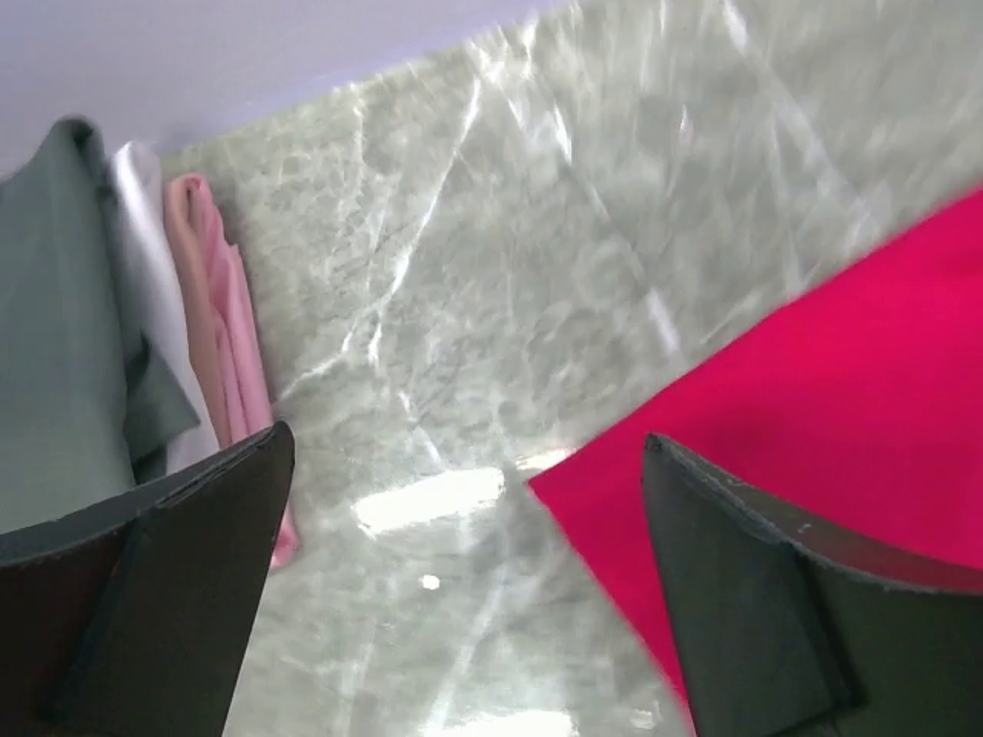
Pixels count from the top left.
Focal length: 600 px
Question: How far across, left or right, is the cloth located at [817, 407] from the jaws in inches? Round it.
Answer: right 6 inches

Question: how far ahead along the gripper direction is the cloth located at [817, 407]
(Unit: inches) Round it.
Answer: about 3 inches

